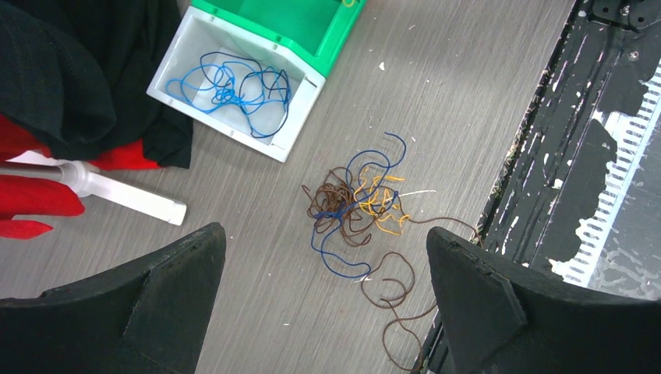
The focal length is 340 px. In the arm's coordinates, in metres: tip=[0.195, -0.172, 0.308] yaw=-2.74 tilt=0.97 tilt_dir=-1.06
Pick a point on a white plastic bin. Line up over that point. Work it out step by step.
White plastic bin: pixel (205, 35)
Spot straight below the gripper: (364, 223)
Gap right in the picture ≈ -0.198 m
Gap up in the picture ≈ 0.242 m
Picture right, in the arm's axes = (cos(yaw), sin(yaw)) = (cos(-2.74), sin(-2.74)) = (-0.920, -0.391)
Picture up, in the arm's axes = (-sin(yaw), cos(yaw)) = (0.391, -0.920)
Move = gap right × picture right + gap up × picture up = -0.198 × (-0.920, -0.391) + 0.242 × (0.391, -0.920) = (0.277, -0.145) m
Target = tip + move = (0.195, -0.172) + (0.277, -0.145) = (0.472, -0.317) m
Distance to move = √(0.277² + (-0.145)²) = 0.313 m
Already lined up (within 0.02 m)? 0.313 ≥ 0.02, so no
